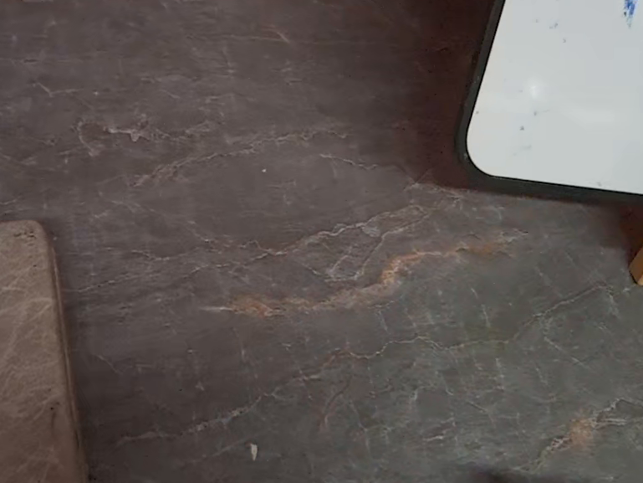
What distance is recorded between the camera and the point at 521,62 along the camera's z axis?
0.831ft

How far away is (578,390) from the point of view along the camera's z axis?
285 millimetres

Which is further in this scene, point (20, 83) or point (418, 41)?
point (418, 41)

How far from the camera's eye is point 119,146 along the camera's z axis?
1.020 feet

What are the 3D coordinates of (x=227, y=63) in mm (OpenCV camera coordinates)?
(-64, -111, 370)

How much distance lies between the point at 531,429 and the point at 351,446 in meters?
0.087

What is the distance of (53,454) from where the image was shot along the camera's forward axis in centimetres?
18.5

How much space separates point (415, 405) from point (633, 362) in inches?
4.90

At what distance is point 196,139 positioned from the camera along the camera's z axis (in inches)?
12.84

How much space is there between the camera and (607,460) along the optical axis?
269 mm

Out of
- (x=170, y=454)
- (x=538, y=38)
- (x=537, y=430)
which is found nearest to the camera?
(x=170, y=454)

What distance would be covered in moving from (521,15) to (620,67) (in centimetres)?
5.4

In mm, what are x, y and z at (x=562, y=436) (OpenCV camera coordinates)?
(110, 84, 270)

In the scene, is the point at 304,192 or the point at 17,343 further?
the point at 304,192

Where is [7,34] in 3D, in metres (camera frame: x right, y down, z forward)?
(-0.199, -0.122, 0.343)

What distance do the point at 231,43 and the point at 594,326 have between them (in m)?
0.277

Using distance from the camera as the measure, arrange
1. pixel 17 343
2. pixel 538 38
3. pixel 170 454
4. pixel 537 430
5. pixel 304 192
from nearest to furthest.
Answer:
pixel 17 343 < pixel 170 454 < pixel 538 38 < pixel 537 430 < pixel 304 192

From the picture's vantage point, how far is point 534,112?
26.4 centimetres

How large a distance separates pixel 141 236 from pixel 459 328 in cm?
16.7

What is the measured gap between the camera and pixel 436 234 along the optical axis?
32.3 centimetres

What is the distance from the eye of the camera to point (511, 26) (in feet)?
0.805

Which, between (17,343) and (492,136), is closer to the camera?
(17,343)

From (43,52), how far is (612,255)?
363 mm
